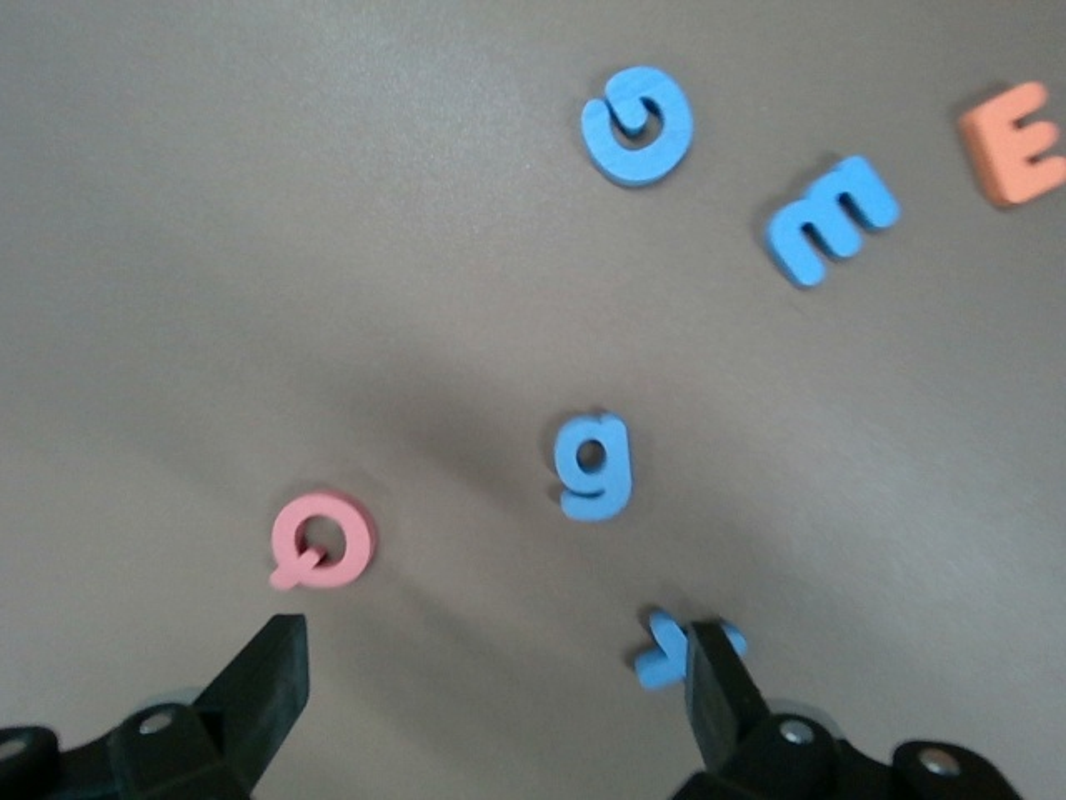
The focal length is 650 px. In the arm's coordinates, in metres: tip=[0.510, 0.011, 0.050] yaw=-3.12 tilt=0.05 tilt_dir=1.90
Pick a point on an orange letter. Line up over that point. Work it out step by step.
Orange letter: pixel (1005, 145)
Going straight down, the gripper lands at: (505, 566)
Error right in the image ≈ 0.153 m
Error up in the image ≈ 0.133 m
Image right, in the arm's axes = (cos(yaw), sin(yaw)) = (cos(-3.12), sin(-3.12)) = (-1.000, -0.022)
Image up, in the arm's axes = (-sin(yaw), cos(yaw)) = (0.022, -1.000)
Move = error right × image right + error up × image up = 0.153 × (-1.000, -0.022) + 0.133 × (0.022, -1.000) = (-0.150, -0.136) m
Target = tip + move = (0.510, 0.011) + (-0.150, -0.136) = (0.360, -0.125) m
Length of the move = √((-0.150)² + (-0.136)²) = 0.202 m
Lined up before the move (within 0.02 m)? 0.202 ≥ 0.02, so no
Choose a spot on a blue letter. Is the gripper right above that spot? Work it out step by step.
Blue letter: pixel (853, 190)
Going straight down, the gripper lands at: (505, 566)
Error right in the image ≈ 0.109 m
Error up in the image ≈ 0.121 m
Image right, in the arm's axes = (cos(yaw), sin(yaw)) = (cos(-3.12), sin(-3.12)) = (-1.000, -0.022)
Image up, in the arm's axes = (-sin(yaw), cos(yaw)) = (0.022, -1.000)
Move = error right × image right + error up × image up = 0.109 × (-1.000, -0.022) + 0.121 × (0.022, -1.000) = (-0.106, -0.123) m
Target = tip + move = (0.510, 0.011) + (-0.106, -0.123) = (0.404, -0.112) m
Length of the move = √((-0.106)² + (-0.123)²) = 0.162 m
Lined up (within 0.02 m)? 0.162 ≥ 0.02, so no
